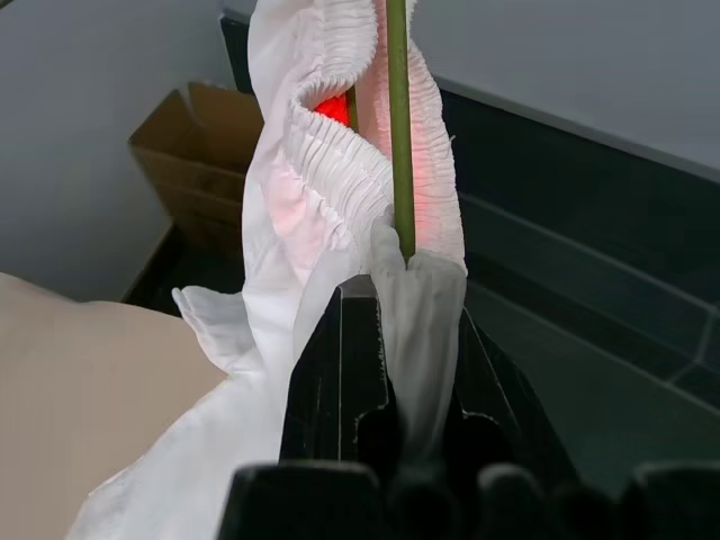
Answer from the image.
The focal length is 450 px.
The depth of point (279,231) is 13.3 cm.
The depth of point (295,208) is 12.8 cm.
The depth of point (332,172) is 11.4 cm.
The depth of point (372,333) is 6.7 cm.
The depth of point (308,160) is 11.8 cm.
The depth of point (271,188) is 13.4 cm.
